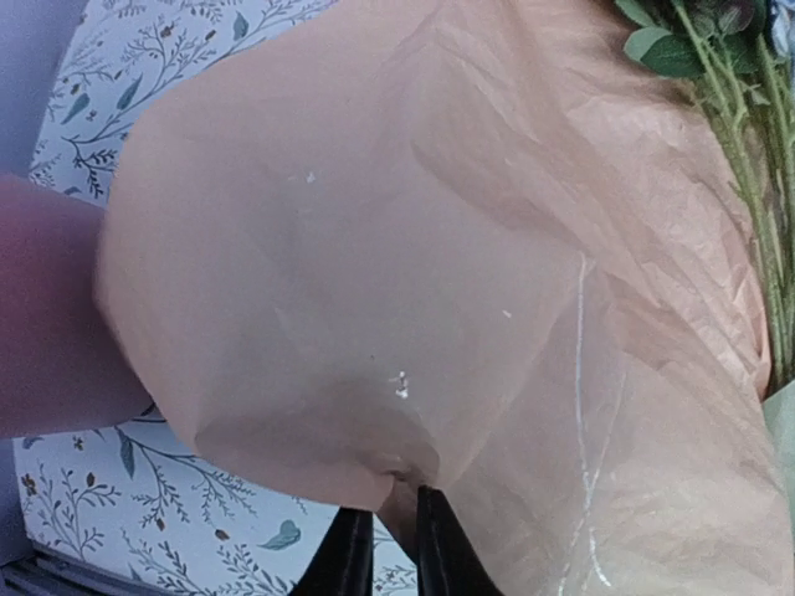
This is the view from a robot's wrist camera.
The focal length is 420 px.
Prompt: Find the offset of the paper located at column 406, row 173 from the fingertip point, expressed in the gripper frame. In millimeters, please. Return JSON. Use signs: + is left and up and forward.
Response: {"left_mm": -5, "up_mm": 55, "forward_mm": 134}

